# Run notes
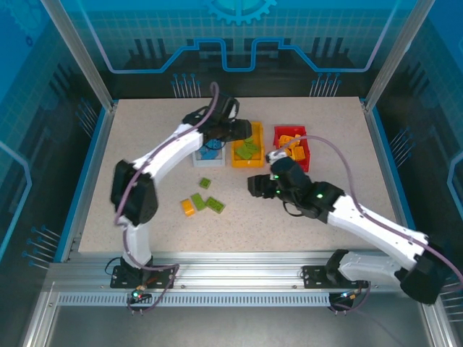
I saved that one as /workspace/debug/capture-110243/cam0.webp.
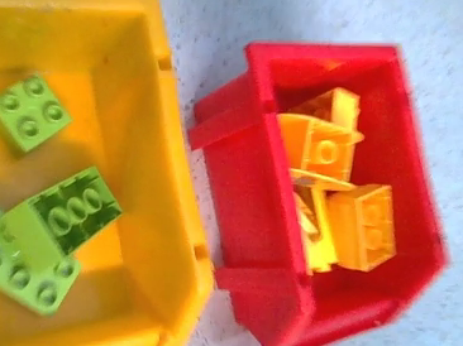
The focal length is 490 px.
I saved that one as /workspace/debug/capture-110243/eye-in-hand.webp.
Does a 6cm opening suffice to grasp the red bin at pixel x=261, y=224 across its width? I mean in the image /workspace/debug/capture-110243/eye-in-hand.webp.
No
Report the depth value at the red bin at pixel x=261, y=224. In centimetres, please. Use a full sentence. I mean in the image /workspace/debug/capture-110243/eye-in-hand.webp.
The estimated depth of the red bin at pixel x=261, y=224 from the camera is 27.0cm.
